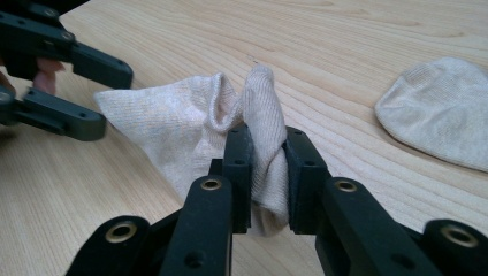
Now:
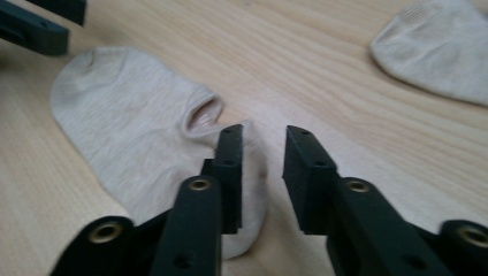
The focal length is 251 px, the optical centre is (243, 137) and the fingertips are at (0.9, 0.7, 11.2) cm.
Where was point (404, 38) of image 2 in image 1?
[409, 100]
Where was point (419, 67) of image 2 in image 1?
[425, 132]
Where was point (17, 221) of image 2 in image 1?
out of view
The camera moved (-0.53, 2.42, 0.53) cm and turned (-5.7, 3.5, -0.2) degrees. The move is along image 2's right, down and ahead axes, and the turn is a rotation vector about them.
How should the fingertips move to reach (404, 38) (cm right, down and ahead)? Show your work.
In image 1: (409, 100)
Lens distortion: small
With the camera's turn undone = (409, 100) rotated by (5.7, -3.5, 0.2) degrees = (391, 76)
Shift in y = 76 - 38 = 38 px
Pixels from centre = 76 - 137 = -61 px
Depth = (focal length * move down - pixels from centre * move ahead) / shift = (251 * 2.42 - (-61) * 0.53) / 38 = (607.42 - (-32.33)) / 38 = 639.75 / 38 = 16.8 cm
Right of the camera = (x - centre x) * depth / focal length = (404 - 243) * 16.8 / 251 = 10.8 cm
Down from the camera = (y - centre y) * depth / focal length = (38 - 137) * 16.8 / 251 = -6.6 cm
From the fingertips = (right, down, depth) - fingertips = (10.8, -6.6, 16.8) - (0.9, 0.7, 11.2) = (9.9, -7.3, 5.6) cm
Between the fingers? no
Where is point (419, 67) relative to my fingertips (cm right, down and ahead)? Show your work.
In image 1: (425, 132)
Lens distortion: small
With the camera's turn undone = (425, 132) rotated by (5.7, -3.5, 0.2) degrees = (404, 108)
Shift in y = 108 - 67 = 41 px
Pixels from centre = 108 - 137 = -29 px
Depth = (focal length * move down - pixels from centre * move ahead) / shift = (251 * 2.42 - (-29) * 0.53) / 41 = (607.42 - (-15.37)) / 41 = 622.79 / 41 = 15.2 cm
Right of the camera: about 10.8 cm
Down from the camera: about -4.3 cm
From the fingertips = (right, down, depth) - fingertips = (10.8, -4.3, 15.2) - (0.9, 0.7, 11.2) = (9.9, -5.0, 4.0) cm
Between the fingers? no
